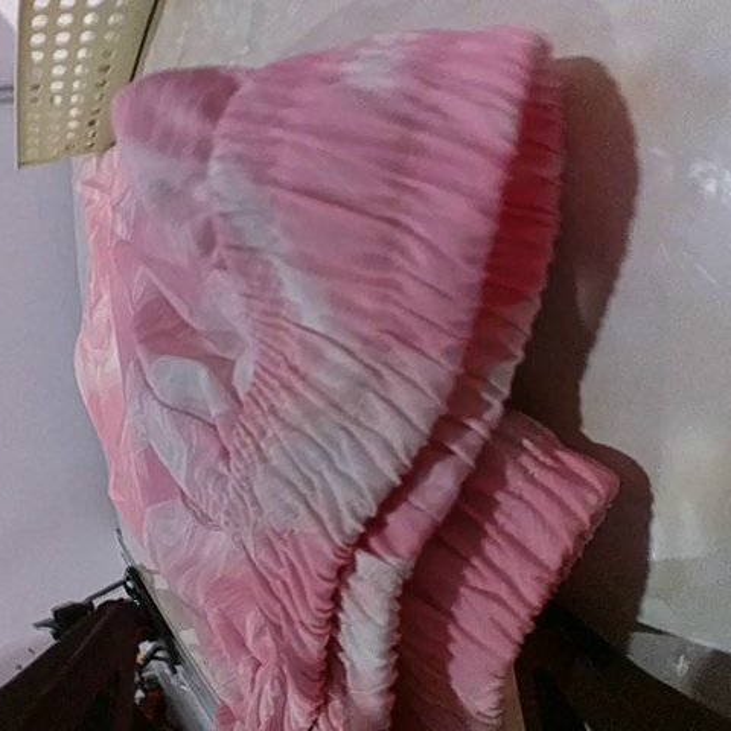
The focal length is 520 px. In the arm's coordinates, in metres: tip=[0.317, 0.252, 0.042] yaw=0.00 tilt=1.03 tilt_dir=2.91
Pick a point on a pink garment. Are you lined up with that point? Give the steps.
Pink garment: at (325, 227)
Going straight down, the gripper lands at: (325, 631)
Gap right in the image ≈ 0.005 m
Gap up in the image ≈ 0.075 m
Image right, in the arm's axes = (cos(yaw), sin(yaw)) = (cos(0.00), sin(0.00)) = (1.000, 0.000)
Image up, in the arm's axes = (-sin(yaw), cos(yaw)) = (0.000, 1.000)
Move = gap right · image right + gap up · image up = 0.005 · (1.000, 0.000) + 0.075 · (0.000, 1.000) = (0.005, 0.075) m
New position = tip + move = (0.317, 0.252) + (0.005, 0.075) = (0.322, 0.327) m
Length of the move = √(0.005² + 0.075²) = 0.075 m
Lined up (within 0.02 m)? 0.075 ≥ 0.02, so no
